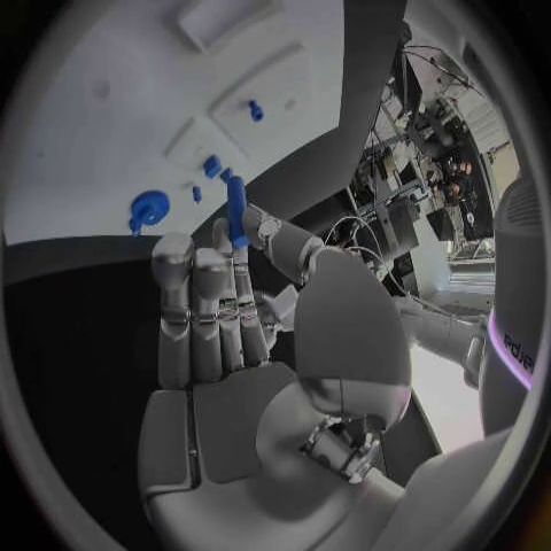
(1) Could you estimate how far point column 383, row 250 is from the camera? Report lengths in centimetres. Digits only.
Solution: 103.3
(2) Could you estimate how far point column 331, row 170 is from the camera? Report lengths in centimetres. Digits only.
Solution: 38.1
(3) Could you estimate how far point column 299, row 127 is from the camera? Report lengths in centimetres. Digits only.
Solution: 19.3
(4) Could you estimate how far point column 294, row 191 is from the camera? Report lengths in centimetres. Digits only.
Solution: 42.0
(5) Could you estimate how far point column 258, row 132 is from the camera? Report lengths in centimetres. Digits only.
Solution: 17.5
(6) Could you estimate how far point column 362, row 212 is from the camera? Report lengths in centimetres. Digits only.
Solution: 104.5
